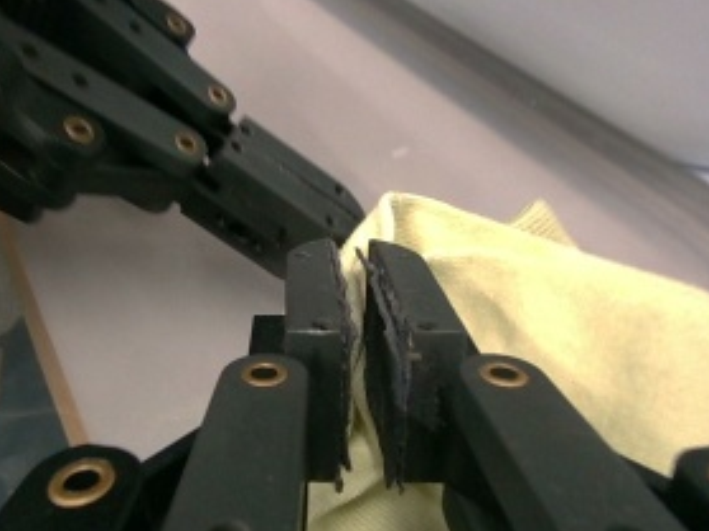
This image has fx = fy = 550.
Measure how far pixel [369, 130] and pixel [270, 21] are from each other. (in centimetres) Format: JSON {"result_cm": 7.9}
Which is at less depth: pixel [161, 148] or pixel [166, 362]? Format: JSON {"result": "pixel [161, 148]"}
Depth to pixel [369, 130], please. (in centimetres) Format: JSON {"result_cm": 18.3}
